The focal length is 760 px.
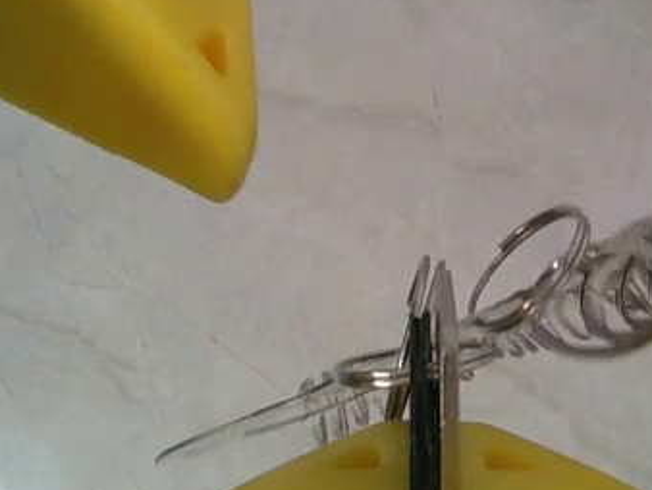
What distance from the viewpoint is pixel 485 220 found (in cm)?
44.3

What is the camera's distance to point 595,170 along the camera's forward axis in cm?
44.3

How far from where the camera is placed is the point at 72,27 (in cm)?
10.1

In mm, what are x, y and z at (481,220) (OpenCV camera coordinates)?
(92, -14, 443)

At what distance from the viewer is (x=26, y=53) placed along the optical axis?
0.112 m

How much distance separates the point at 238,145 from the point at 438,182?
1.198 ft

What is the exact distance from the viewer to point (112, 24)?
96mm

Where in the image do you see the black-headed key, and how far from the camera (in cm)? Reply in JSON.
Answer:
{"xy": [431, 390], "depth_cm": 7.5}

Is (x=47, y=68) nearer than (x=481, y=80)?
Yes

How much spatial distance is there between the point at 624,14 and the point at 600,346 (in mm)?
216

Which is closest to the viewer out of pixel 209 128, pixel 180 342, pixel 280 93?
pixel 209 128

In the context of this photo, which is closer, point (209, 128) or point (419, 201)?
point (209, 128)

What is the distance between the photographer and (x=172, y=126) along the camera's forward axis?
0.331 feet

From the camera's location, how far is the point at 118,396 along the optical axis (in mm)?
443

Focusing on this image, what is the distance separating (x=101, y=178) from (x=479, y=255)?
232 mm

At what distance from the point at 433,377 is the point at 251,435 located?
1.208 ft

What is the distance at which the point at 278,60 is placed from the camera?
48.2cm

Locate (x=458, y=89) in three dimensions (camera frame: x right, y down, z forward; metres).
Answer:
(0.083, -0.097, 0.464)
